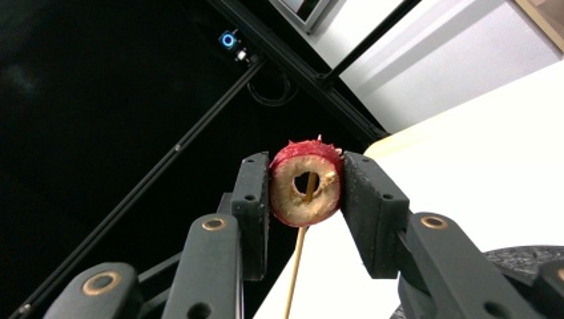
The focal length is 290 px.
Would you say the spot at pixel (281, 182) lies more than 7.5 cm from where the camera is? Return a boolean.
True

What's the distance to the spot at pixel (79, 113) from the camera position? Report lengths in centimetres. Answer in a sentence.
I'd say 111.1 cm.

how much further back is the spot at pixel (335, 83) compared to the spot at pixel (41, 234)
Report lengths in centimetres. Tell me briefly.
57.6 cm behind.

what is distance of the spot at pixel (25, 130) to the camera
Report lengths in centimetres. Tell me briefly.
Close to 103.3 cm.

